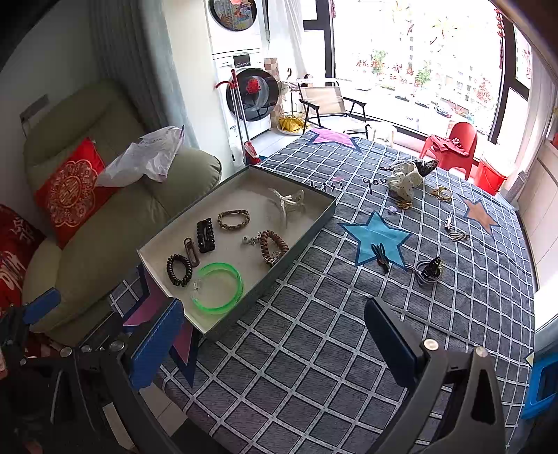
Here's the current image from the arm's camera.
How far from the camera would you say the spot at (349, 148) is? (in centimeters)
approximately 54.8 centimeters
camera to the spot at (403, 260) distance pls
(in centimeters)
approximately 29.6 centimeters
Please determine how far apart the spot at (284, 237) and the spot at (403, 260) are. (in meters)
approximately 0.199 meters
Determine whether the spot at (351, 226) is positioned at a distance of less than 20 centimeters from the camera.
no
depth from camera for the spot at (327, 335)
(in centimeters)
approximately 23.9 centimeters
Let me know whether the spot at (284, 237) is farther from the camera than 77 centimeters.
no
